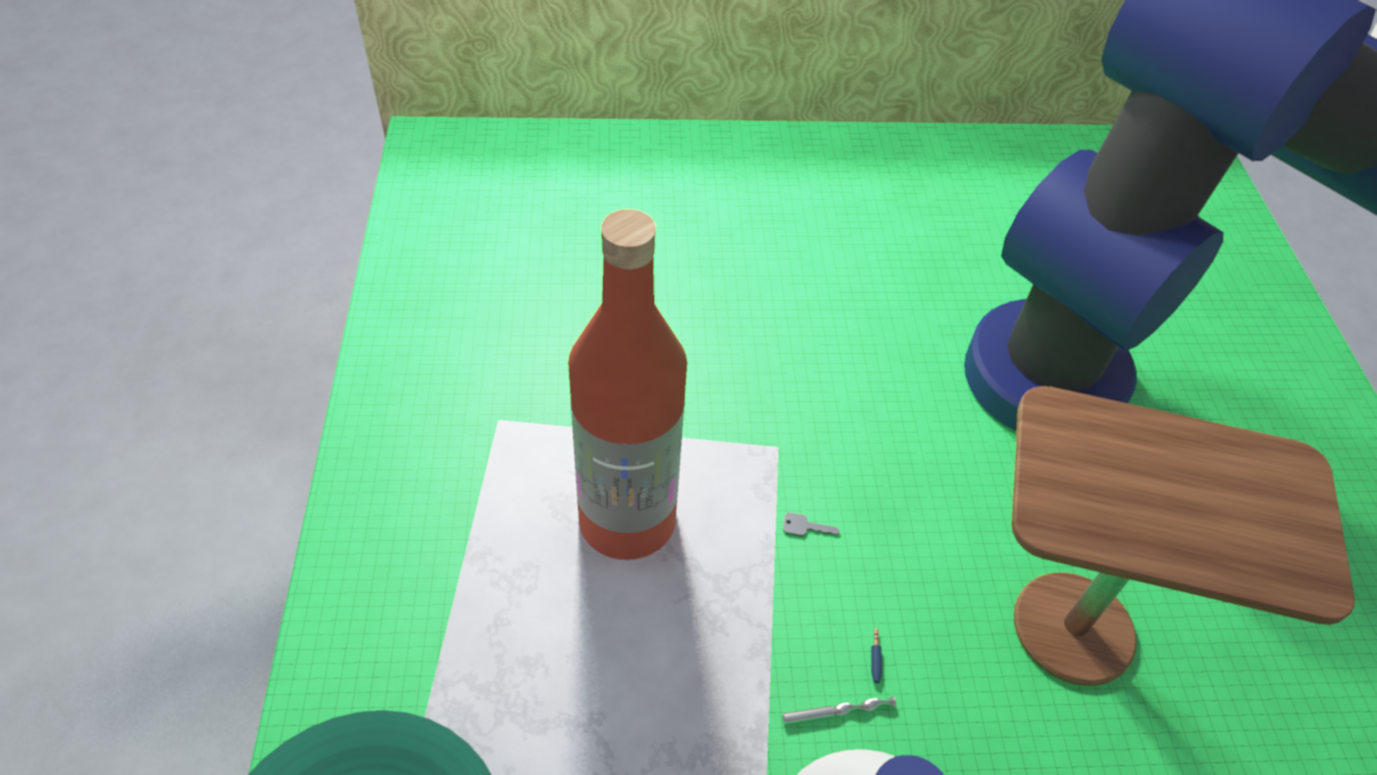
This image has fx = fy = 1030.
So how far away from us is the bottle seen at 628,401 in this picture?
626 mm
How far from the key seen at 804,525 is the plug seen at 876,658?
118 mm
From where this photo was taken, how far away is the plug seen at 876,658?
726 mm
